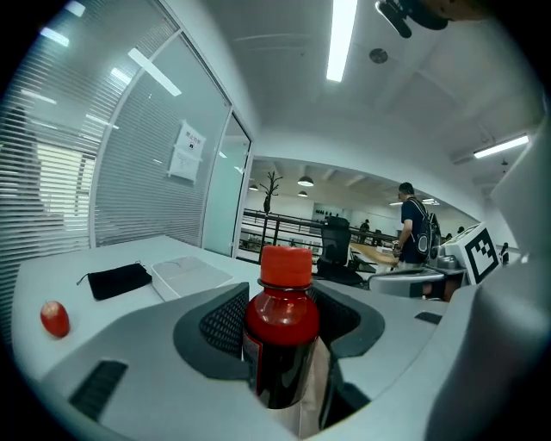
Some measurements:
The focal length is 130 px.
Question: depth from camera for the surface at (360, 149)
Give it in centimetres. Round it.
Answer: It's 204 cm away.

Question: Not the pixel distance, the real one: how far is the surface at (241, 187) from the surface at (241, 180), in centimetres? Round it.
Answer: roughly 12 cm

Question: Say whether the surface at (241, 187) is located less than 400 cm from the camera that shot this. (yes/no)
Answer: yes

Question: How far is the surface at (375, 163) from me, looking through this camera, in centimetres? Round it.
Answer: 201 cm, roughly.

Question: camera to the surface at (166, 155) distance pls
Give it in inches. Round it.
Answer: Roughly 29 in.

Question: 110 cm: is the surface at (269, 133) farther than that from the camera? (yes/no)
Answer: yes

